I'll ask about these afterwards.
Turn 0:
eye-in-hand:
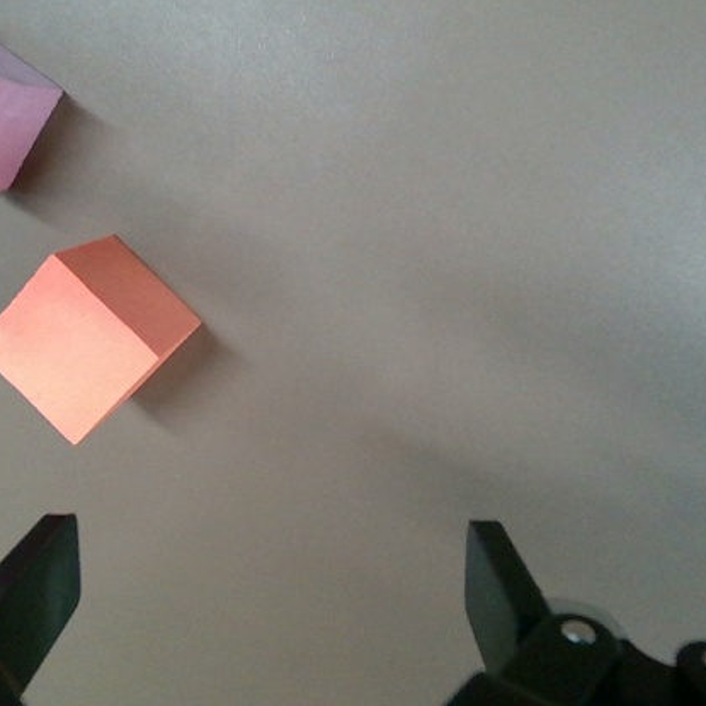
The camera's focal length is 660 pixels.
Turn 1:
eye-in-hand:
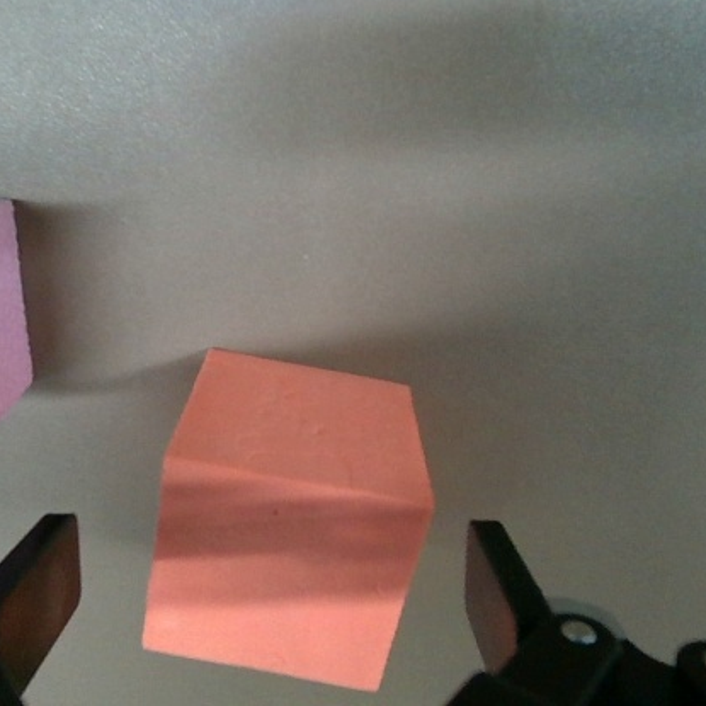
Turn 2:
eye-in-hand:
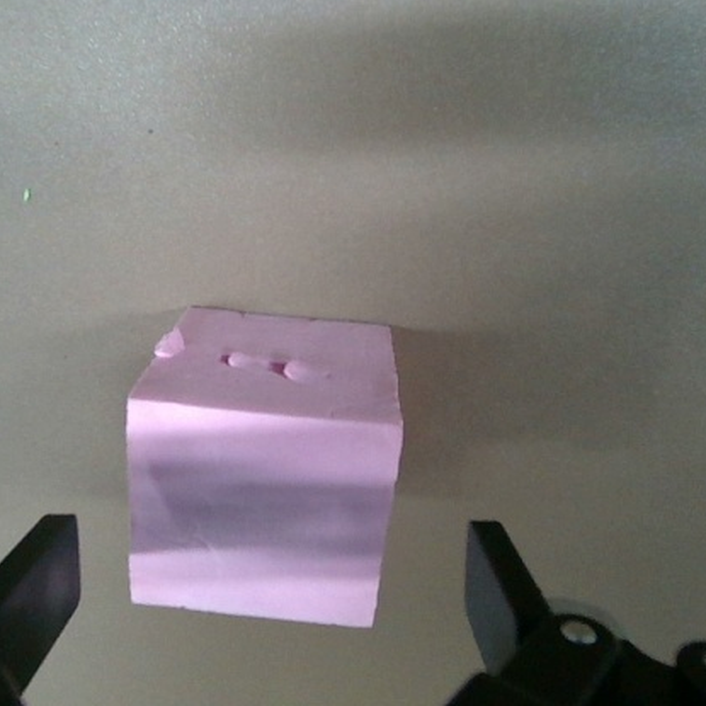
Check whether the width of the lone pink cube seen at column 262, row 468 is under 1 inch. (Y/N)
N.
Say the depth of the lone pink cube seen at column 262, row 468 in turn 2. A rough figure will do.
~6 inches.
